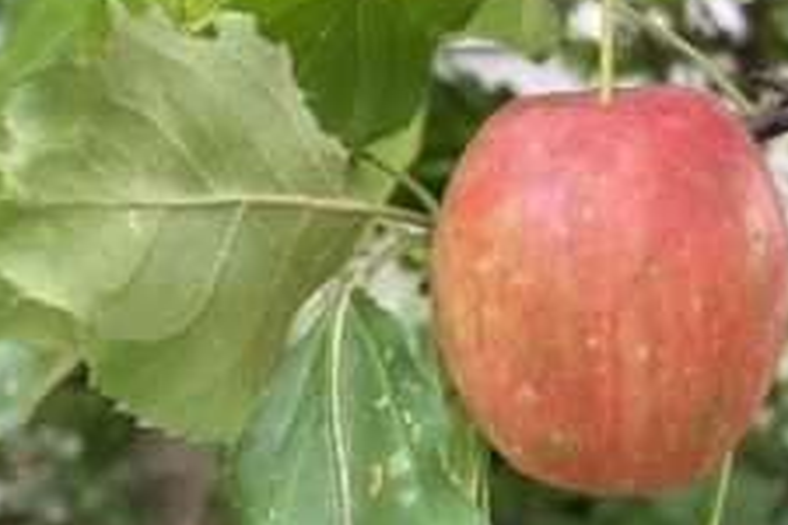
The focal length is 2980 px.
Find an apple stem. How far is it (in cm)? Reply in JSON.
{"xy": [611, 19], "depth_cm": 50.6}
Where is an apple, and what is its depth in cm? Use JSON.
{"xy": [611, 285], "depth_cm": 48.3}
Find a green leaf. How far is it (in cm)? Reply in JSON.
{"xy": [173, 215], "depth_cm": 49.4}
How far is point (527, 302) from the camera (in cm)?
48.6
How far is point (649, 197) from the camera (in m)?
0.484
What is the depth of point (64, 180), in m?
0.480
